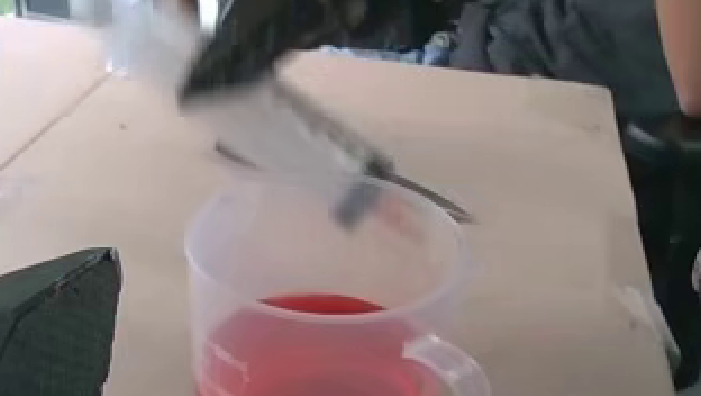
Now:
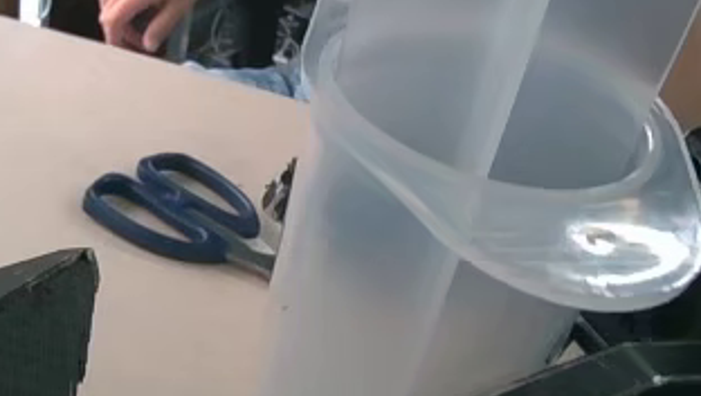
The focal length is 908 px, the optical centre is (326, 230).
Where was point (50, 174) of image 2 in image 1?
[196, 128]
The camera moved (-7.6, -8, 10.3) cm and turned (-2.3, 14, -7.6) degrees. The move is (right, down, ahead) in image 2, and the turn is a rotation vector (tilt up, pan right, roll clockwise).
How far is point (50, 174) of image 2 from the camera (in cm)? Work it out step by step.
Match in image 1: (196, 128)
Lens distortion: small
Corrected for the turn = (196, 128) rotated by (2.3, -14, 7.6) degrees = (-26, 50)
Disparity in y = 50 − 174 = -124 px
Pixels from centre = 50 − 230 = -180 px
Depth = (focal length × move down − pixels from centre × move ahead) ÷ disparity = (908 × (-8) − (-180) × 10.3) ÷ (-124) = (-7264 − (-1854)) ÷ (-124) = -5410 ÷ (-124) = 43.6 cm
